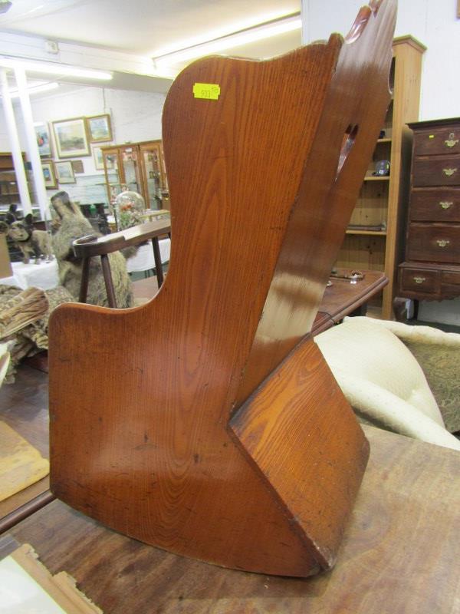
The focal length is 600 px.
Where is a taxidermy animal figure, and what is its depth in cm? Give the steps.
Position in the image: (73, 265)
Edges: (51, 198), (120, 307)
Apparent size = sqrt((120 - 51)**2 + (307 - 198)**2) = 129 px
Real size ~ 42.0 cm
Depth = focal length * real size / apparent size = 600 * 42.0 / 129 = 195.3 cm
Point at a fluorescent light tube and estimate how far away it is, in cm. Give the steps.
Position in the image: (231, 41)
Edges: (155, 62), (300, 21)
Apparent size = sqrt((300 - 155)**2 + (62 - 21)**2) = 151 px
Real size ~ 121.7 cm
Depth = focal length * real size / apparent size = 600 * 121.7 / 151 = 483.6 cm
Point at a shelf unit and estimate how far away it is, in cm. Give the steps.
Position in the image: (393, 186)
Edges: (377, 312), (409, 36)
Apparent size = sqrt((409 - 377)**2 + (312 - 36)**2) = 278 px
Real size ~ 160.0 cm
Depth = focal length * real size / apparent size = 600 * 160.0 / 278 = 345.3 cm
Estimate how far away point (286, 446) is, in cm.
120.6
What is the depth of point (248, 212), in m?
1.12
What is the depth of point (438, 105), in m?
3.36
